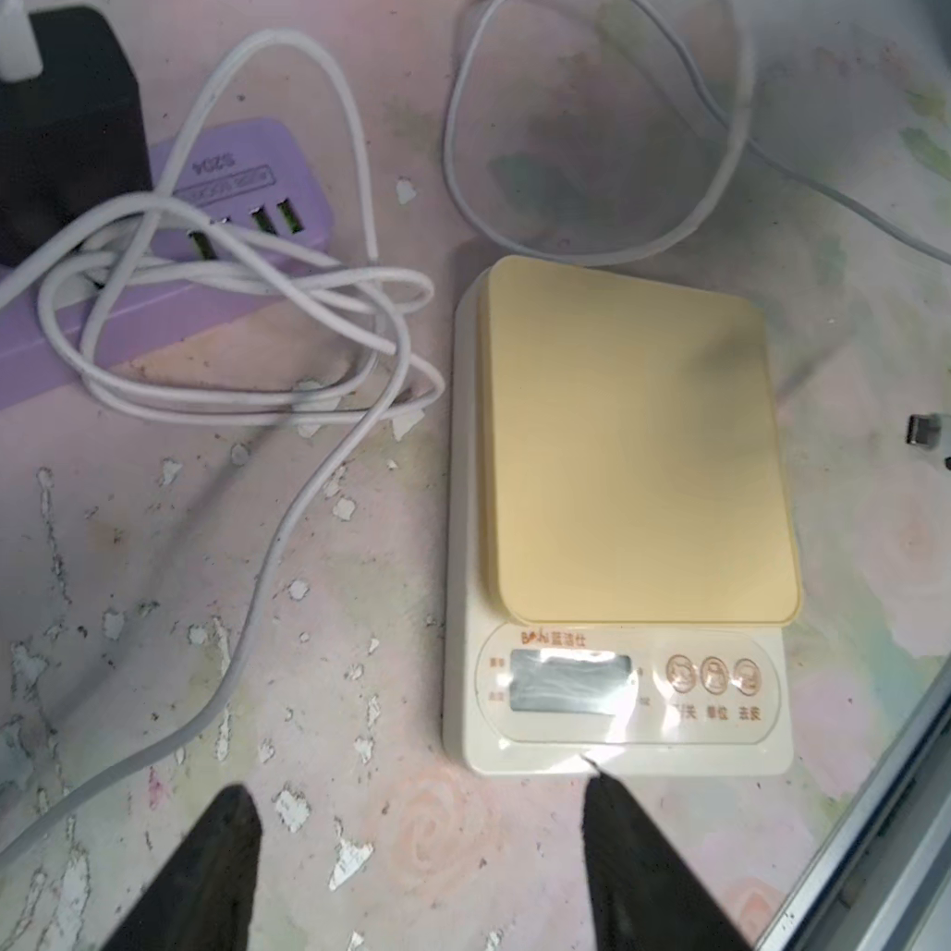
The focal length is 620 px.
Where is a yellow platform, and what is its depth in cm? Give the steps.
Pixel: (633, 471)
Endpoints: (639, 279), (639, 624)
Apparent size = 624 - 279 = 345 px
True size ≈ 12.1 cm
Depth = focal length × true size / apparent size = 620 × 12.1 / 345 = 21.7 cm
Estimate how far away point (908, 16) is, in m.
0.417
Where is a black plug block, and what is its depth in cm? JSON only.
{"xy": [42, 148], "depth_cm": 14.5}
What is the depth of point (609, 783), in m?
0.089
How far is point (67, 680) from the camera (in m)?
0.185
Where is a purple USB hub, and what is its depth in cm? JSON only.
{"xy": [245, 178], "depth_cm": 20.6}
